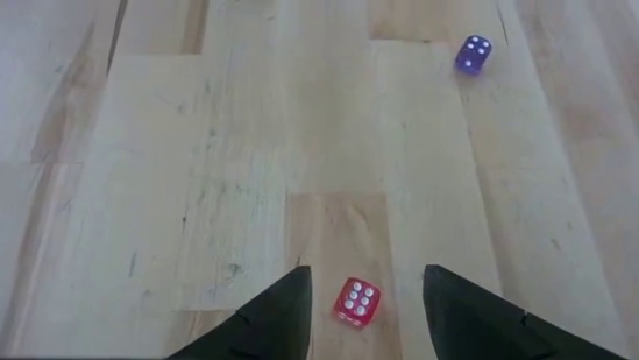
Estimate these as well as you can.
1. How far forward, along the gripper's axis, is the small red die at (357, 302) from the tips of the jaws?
1.9 cm ahead.
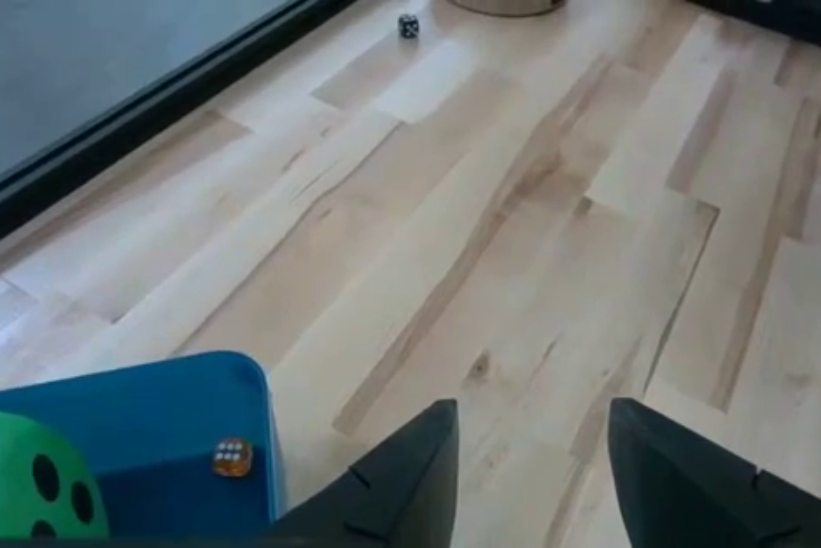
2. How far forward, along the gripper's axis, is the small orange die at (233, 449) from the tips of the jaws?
12.1 cm ahead.
